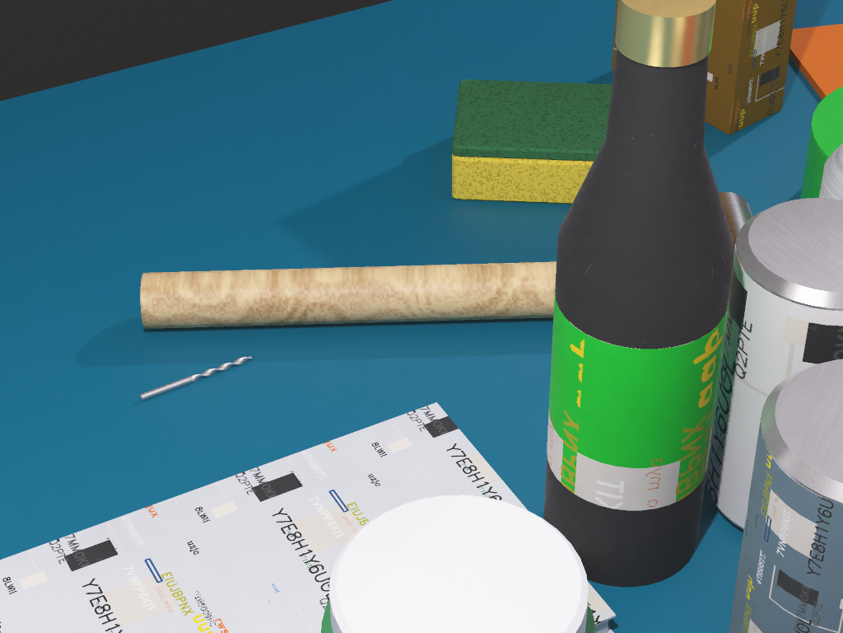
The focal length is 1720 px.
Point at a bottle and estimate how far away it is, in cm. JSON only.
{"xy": [640, 311], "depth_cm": 56.9}
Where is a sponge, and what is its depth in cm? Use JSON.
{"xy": [526, 139], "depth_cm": 83.9}
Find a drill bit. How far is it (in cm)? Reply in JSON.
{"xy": [191, 379], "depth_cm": 74.3}
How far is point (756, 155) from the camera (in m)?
0.885
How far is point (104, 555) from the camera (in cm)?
64.9
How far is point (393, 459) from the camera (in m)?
0.690
